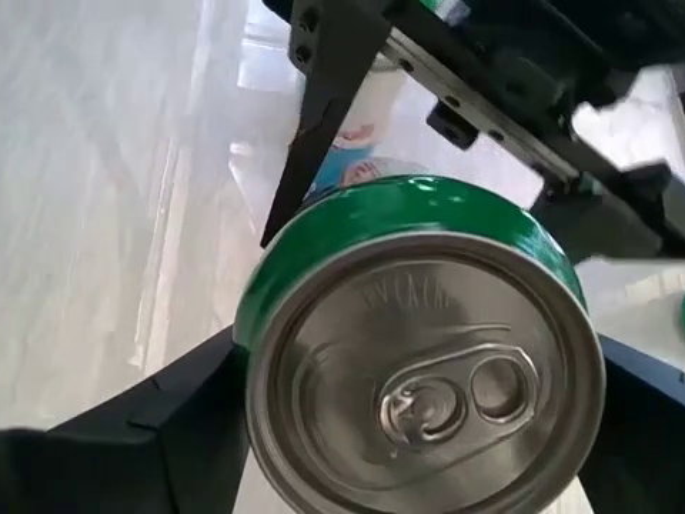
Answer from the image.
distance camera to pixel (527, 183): 38 centimeters
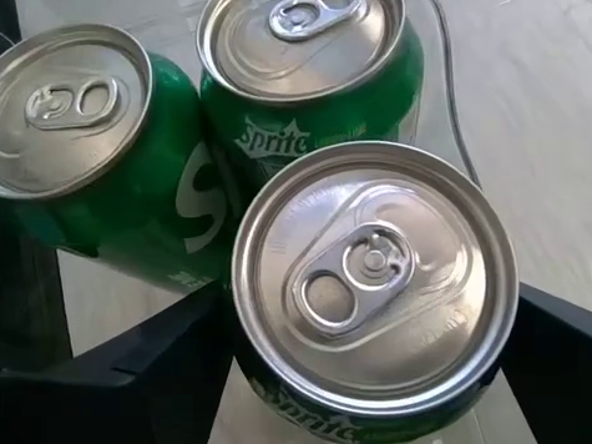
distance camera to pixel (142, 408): 6 centimeters
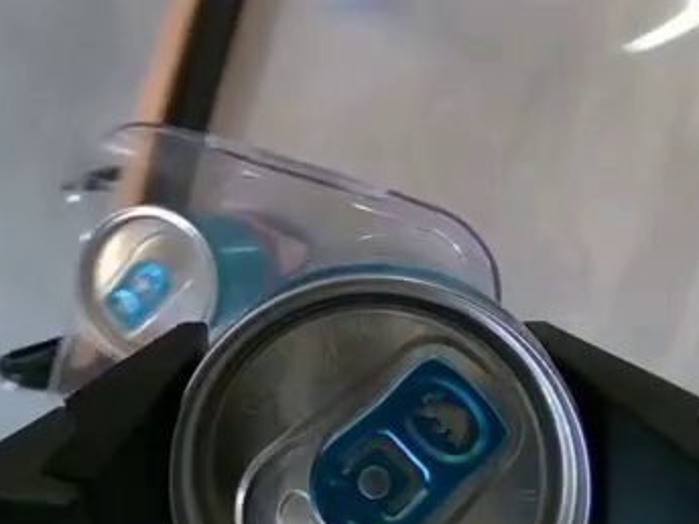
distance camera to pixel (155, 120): 34 centimeters
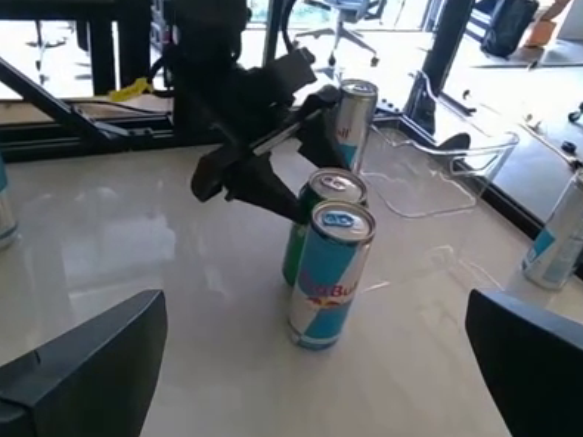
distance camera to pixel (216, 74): 43 centimeters
